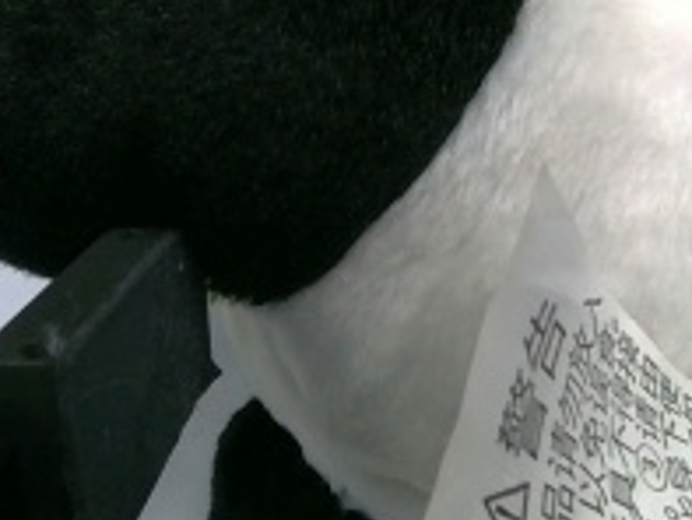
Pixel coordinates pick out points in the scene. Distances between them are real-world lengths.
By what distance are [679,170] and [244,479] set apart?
0.383 feet

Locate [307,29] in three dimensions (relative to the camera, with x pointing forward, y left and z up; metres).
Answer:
(0.100, 0.005, 0.031)

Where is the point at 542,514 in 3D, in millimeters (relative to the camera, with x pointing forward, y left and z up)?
(77, -20, -25)

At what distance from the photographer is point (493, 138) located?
0.331 feet

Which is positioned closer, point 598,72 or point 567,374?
point 567,374

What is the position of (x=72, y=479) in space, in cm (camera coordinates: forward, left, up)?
(7.1, 2.4, -1.9)

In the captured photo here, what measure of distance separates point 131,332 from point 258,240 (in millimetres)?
17

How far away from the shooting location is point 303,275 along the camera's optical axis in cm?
10.8

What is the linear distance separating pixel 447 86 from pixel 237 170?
3.0 cm

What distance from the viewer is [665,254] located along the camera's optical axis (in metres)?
0.087

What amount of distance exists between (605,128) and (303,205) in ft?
0.139

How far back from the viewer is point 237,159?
0.317ft

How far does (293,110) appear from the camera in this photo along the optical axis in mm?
100

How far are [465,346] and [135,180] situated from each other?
1.82 inches

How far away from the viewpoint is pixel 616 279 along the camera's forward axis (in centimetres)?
8.4

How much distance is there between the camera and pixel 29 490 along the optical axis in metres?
0.071

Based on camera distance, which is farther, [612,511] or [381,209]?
[381,209]

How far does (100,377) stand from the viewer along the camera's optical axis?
0.243 feet

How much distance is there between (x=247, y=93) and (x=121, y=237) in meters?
0.025

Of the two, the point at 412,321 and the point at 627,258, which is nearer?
the point at 627,258

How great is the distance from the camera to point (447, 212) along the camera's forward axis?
0.337 ft
